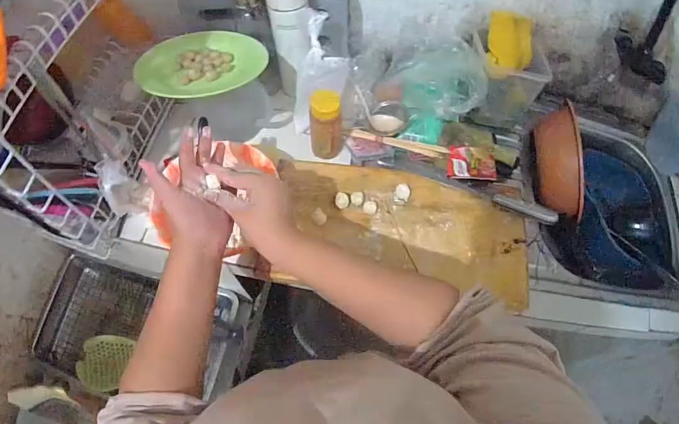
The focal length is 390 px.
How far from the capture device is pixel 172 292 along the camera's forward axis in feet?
1.17

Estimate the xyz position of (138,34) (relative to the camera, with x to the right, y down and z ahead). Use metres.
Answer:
(-0.391, -0.374, 0.664)

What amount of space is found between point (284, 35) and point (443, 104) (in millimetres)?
273

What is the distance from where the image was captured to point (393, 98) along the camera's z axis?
659mm

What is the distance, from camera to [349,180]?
23.35 inches

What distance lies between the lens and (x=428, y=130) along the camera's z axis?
65.6 centimetres

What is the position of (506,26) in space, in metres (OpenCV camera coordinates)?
(0.285, -0.290, 0.538)

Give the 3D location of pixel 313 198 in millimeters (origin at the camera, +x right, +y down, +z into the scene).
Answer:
(-38, -20, 568)

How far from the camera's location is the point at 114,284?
78.5 centimetres

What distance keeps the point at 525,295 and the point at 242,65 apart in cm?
53.5

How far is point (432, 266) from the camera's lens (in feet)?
1.75

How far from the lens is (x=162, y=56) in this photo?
541 mm

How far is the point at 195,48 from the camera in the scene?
1.825 ft

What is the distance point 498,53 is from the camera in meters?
0.57
